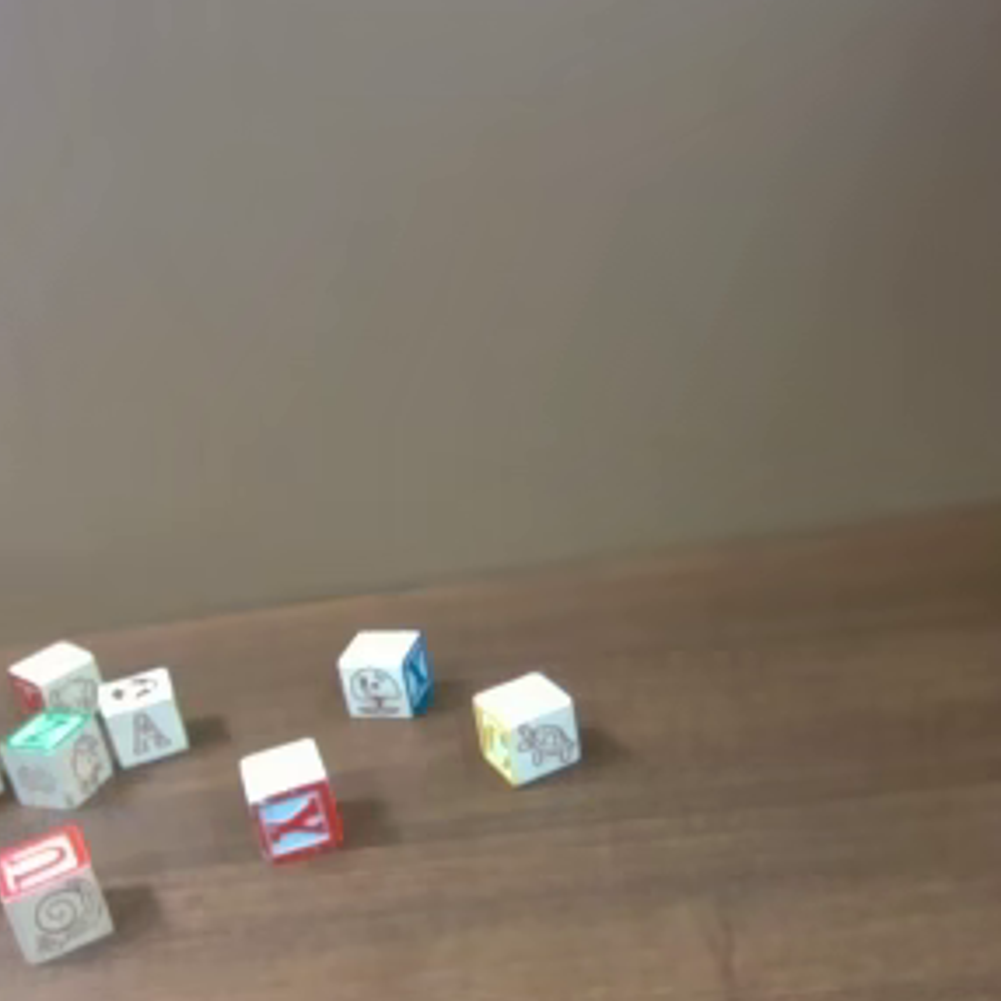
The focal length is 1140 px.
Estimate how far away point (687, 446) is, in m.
0.62
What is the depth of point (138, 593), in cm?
64.3
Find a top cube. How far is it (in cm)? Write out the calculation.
Position in the image: (386, 656)
Endpoints: (341, 673), (428, 673)
Size in pixels = 428 − 341 = 87 px
Physical size ≈ 3.9 cm
Depth = focal length × physical size / size in pixels = 1140 × 3.9 / 87 = 51.1 cm
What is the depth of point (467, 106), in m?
0.54
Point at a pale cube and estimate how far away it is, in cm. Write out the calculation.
Position in the image: (526, 719)
Endpoints: (511, 684), (545, 776)
Size in pixels = √((545 − 511)² + (776 − 684)²) = 98 px
Physical size ≈ 3.9 cm
Depth = focal length × physical size / size in pixels = 1140 × 3.9 / 98 = 45.4 cm
